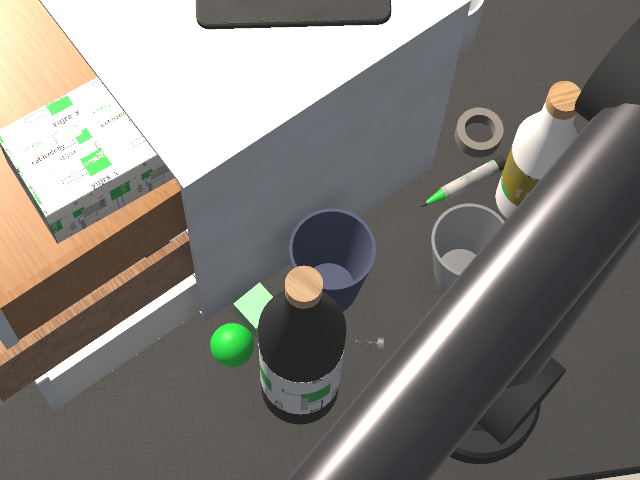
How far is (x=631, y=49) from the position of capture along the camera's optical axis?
929 mm

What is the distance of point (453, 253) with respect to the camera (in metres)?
1.451

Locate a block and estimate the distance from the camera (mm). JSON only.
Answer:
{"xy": [252, 307], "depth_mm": 1394}

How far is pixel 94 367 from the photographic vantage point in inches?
53.29

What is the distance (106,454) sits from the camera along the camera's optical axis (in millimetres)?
1372

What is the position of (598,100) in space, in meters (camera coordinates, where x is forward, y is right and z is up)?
(0.946, 0.184, 0.092)

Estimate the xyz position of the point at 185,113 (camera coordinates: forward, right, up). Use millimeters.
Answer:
(1135, -107, 100)

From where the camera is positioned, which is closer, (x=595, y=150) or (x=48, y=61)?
(x=595, y=150)

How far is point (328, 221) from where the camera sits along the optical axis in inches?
53.76

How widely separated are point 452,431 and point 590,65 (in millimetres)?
753

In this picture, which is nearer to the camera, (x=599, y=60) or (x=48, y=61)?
(x=48, y=61)

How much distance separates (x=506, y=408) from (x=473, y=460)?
0.455 feet

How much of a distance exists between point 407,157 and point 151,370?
327 mm

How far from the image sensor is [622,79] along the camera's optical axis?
93.1 centimetres

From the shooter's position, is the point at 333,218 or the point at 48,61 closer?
the point at 48,61

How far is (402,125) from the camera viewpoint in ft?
4.340

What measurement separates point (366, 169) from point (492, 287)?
47.9 cm

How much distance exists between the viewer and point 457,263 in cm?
144.7
